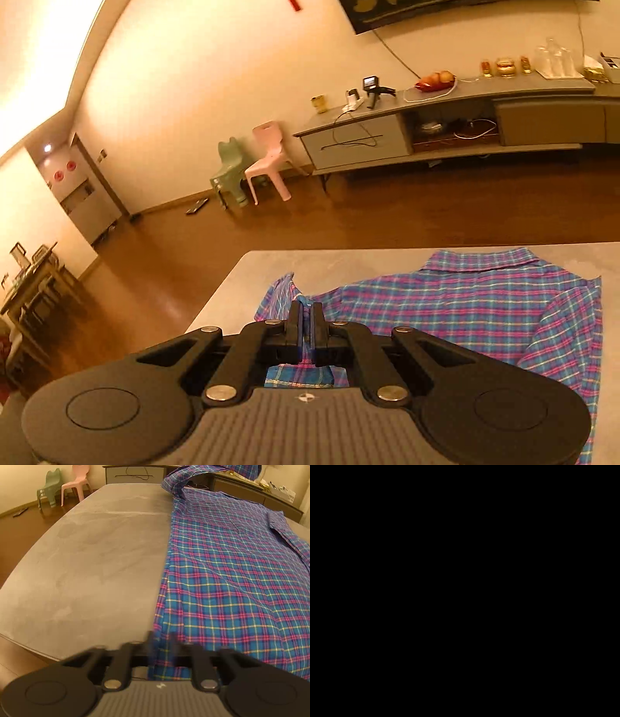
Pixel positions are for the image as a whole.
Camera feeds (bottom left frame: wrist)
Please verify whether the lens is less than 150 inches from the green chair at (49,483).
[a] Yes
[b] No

[a] Yes

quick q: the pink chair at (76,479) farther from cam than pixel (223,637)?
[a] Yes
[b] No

[a] Yes

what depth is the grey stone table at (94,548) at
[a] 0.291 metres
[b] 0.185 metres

[a] 0.291 metres

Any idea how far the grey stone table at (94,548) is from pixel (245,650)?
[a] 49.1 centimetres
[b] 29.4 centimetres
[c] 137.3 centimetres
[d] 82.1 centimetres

[b] 29.4 centimetres

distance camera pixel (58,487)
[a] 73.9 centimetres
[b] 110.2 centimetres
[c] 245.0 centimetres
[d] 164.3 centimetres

[d] 164.3 centimetres

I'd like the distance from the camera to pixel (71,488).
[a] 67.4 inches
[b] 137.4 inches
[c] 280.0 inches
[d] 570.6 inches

[a] 67.4 inches

